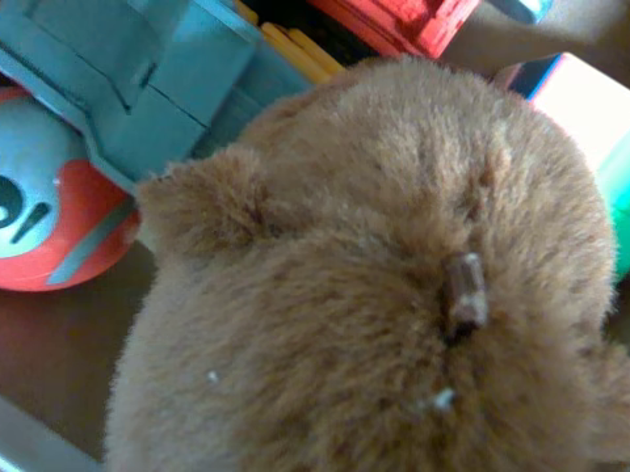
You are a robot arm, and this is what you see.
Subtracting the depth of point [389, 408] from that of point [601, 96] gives 6 cm.
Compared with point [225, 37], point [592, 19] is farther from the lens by 5 cm.
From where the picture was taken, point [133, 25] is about 10 cm away.
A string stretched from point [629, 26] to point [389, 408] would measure 16 cm.
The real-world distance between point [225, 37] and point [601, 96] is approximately 10 cm.
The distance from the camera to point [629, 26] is 14 cm.
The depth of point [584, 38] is 14 cm.
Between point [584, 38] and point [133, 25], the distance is 14 cm.
